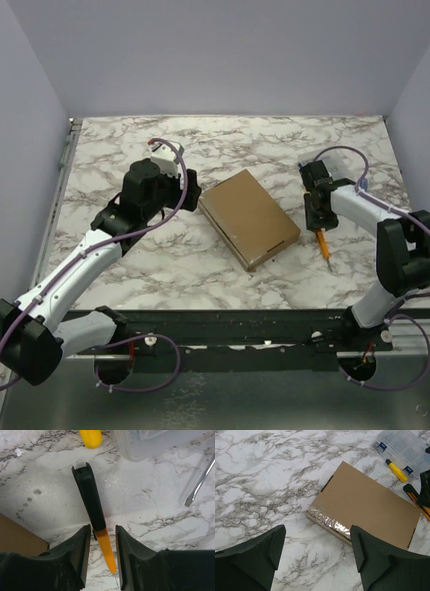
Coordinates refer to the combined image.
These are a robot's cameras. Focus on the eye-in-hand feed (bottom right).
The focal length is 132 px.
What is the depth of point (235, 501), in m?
0.356
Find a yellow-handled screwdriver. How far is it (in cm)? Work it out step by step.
Location: (396, 470)
Endpoints: (378, 450), (406, 481)
Apparent size = sqrt((406 - 378)^2 + (481 - 450)^2) = 42 px
Real size ≈ 14.8 cm
Depth = focal length * real size / apparent size = 132 * 14.8 / 42 = 46.5 cm
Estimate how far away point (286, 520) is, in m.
0.361
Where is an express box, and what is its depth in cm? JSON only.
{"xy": [366, 502], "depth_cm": 34.1}
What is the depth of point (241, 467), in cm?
38.7
